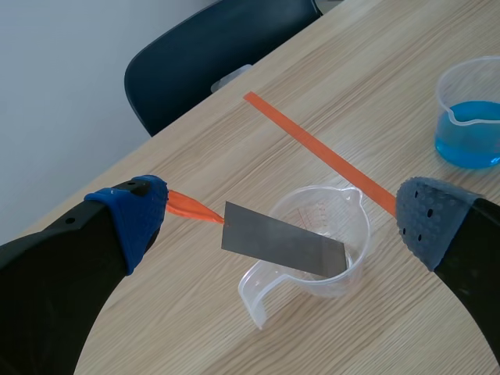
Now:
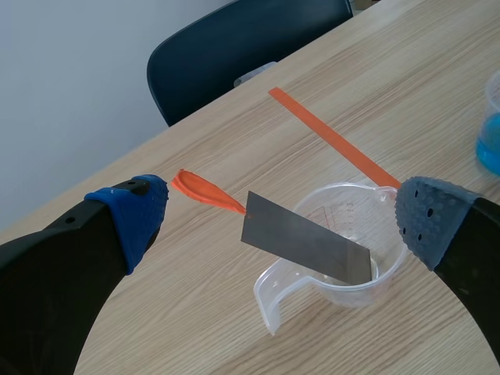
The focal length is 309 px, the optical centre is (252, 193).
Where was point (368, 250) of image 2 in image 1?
[342, 244]
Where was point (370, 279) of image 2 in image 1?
[344, 270]
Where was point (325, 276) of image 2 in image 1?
[304, 272]
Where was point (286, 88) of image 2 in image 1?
[260, 92]
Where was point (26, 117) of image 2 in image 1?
[7, 135]
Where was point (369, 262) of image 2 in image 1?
[343, 255]
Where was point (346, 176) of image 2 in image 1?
[320, 175]
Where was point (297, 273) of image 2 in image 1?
[276, 272]
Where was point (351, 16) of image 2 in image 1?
[319, 15]
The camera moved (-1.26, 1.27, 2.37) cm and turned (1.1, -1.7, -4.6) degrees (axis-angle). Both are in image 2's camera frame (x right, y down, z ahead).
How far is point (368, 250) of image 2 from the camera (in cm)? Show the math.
Match in image 1: (342, 244)
Lens distortion: small
With the camera's turn undone = (342, 244) rotated by (-1.1, 1.7, 4.6) degrees = (348, 258)
Shift in x = 348 - 368 = -20 px
Pixels from centre = 348 - 252 = 96 px
Depth = (focal length · move right - pixels from centre · move ahead) / shift = (309 · (-1.26) - 96 · 2.37) / (-20) = (-389.34 - 227.52) / (-20) = -616.86 / (-20) = 30.8 cm
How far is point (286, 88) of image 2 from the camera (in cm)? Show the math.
Match in image 1: (260, 92)
Lens distortion: small
With the camera's turn undone = (260, 92) rotated by (-1.1, 1.7, 4.6) degrees = (277, 100)
Shift in y = 100 - 88 = 12 px
Pixels from centre = 100 - 193 = -93 px
Depth = (focal length · move down - pixels from centre · move ahead) / shift = (309 · 1.27 - (-93) · 2.37) / 12 = (392.43 - (-220.41)) / 12 = 612.84 / 12 = 51.1 cm
